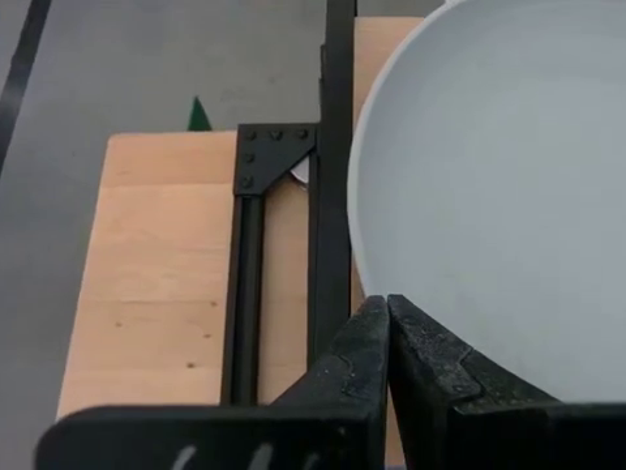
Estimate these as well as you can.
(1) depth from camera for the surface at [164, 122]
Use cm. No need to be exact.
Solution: 140cm
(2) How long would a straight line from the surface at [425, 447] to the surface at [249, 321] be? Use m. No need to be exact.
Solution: 0.23m
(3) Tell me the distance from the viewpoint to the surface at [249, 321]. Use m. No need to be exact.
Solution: 0.29m
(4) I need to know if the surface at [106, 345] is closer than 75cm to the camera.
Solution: yes
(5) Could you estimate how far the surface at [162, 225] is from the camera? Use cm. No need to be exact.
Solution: 34cm
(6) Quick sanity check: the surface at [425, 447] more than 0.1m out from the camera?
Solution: no
